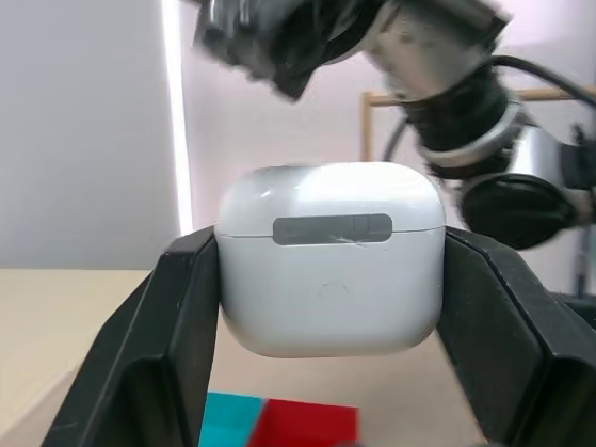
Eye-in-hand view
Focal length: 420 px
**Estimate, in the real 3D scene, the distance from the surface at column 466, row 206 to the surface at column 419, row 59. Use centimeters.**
11.2cm

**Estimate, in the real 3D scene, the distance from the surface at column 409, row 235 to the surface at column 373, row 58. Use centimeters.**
17.6cm

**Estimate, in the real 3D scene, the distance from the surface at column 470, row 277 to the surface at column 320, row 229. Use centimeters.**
3.1cm

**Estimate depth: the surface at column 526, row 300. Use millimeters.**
67mm

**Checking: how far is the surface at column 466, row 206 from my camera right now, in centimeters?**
28.9cm

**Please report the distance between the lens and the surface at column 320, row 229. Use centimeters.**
8.6cm

